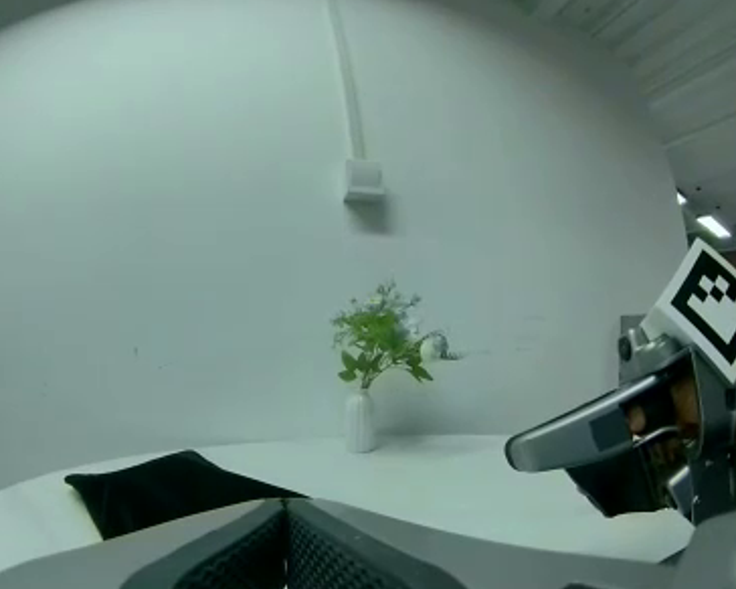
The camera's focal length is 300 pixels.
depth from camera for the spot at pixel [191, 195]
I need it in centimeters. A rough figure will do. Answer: 63 cm
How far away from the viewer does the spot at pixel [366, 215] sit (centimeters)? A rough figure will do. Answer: 76 cm
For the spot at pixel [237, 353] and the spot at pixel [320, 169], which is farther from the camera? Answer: The spot at pixel [320, 169]
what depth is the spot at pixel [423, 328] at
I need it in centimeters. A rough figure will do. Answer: 77 cm
